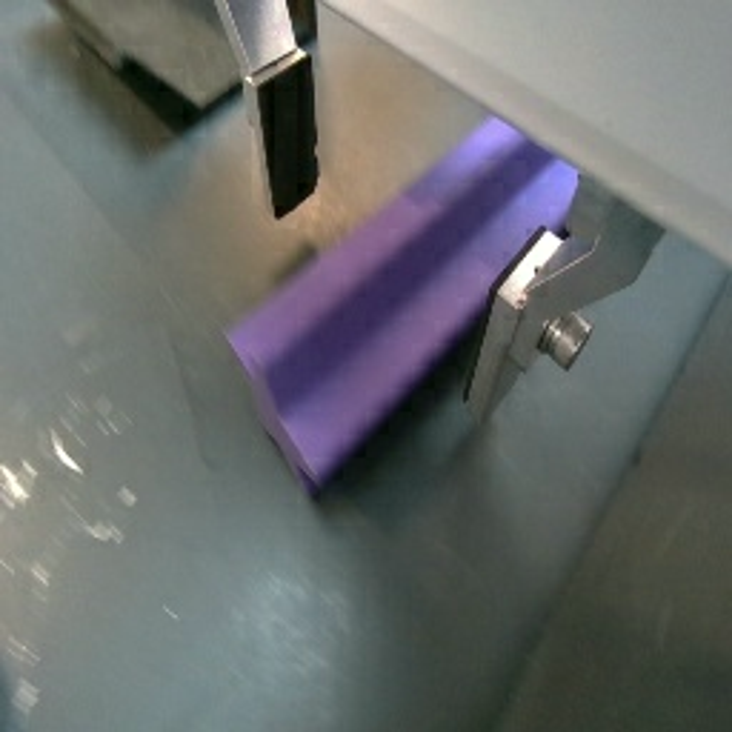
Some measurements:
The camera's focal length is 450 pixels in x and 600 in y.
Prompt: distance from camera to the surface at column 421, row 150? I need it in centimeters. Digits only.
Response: 20.1

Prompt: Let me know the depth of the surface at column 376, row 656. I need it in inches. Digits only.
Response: 4.6

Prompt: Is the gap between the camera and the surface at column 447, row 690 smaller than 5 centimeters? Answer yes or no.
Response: No

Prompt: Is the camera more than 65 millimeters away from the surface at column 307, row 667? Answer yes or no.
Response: Yes

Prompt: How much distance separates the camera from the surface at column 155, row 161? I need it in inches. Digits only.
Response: 7.8

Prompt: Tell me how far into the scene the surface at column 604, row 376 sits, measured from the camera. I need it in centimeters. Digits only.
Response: 15.3

